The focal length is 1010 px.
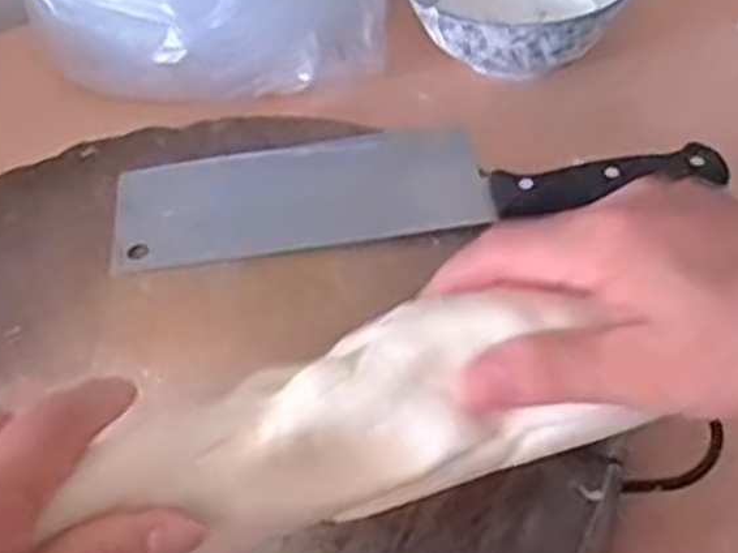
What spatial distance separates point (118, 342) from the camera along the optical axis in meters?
0.445

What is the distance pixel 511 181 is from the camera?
482mm

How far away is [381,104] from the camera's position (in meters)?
0.623

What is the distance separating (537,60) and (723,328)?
362 millimetres

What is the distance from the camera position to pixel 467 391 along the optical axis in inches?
11.23

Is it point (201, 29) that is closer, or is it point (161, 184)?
point (161, 184)

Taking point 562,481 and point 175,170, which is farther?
point 175,170

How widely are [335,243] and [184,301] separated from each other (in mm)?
75

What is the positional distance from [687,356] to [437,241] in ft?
0.697

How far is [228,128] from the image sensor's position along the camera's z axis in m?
0.555

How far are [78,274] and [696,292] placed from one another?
304 mm

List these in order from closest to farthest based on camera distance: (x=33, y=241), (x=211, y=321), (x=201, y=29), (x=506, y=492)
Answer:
(x=506, y=492) → (x=211, y=321) → (x=33, y=241) → (x=201, y=29)

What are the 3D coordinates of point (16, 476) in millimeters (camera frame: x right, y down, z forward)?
(-86, 49, 253)

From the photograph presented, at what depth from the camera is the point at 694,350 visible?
0.273 m

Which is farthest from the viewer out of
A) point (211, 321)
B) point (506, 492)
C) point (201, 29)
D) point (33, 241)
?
point (201, 29)

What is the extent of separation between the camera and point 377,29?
0.640 m

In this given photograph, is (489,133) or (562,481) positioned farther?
(489,133)

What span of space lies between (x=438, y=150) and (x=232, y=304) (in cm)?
13.7

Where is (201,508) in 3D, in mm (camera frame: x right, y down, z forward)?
(-45, 63, 281)

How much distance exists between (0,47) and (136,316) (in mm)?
312

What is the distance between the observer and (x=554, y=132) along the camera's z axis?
0.600 metres

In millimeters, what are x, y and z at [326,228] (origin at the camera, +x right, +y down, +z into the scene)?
(-20, -23, 486)

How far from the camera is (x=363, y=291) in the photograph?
18.10 inches
